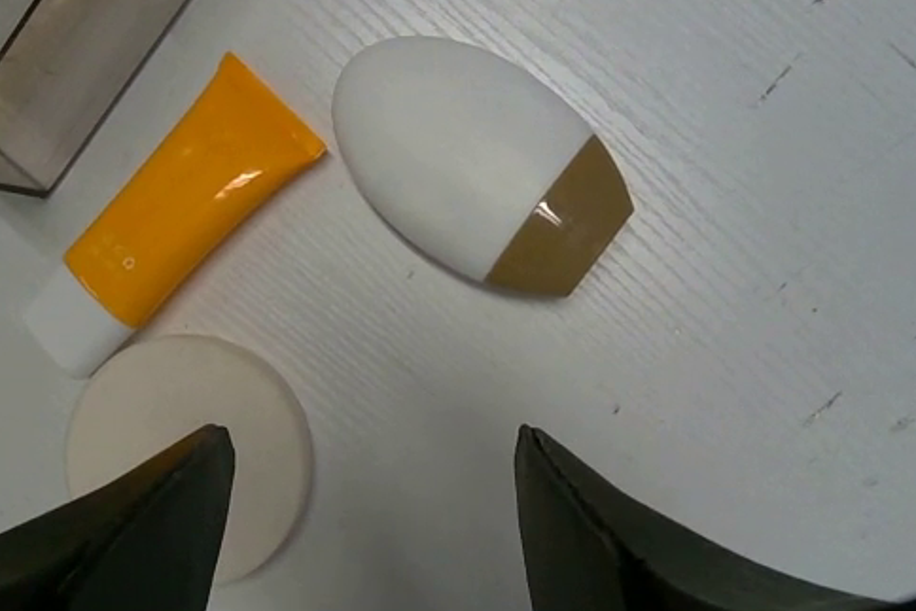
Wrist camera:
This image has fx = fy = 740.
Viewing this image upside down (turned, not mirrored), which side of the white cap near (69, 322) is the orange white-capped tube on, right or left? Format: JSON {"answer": "left"}
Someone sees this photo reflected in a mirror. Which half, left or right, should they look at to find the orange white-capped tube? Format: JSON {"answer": "right"}
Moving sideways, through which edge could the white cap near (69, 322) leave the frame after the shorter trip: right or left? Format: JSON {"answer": "left"}
